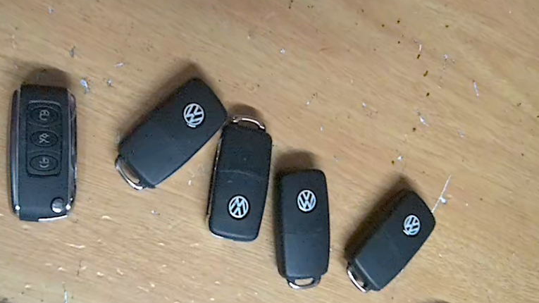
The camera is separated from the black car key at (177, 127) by 271 mm.
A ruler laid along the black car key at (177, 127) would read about 69 mm.
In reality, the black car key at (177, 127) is 33 mm wide.
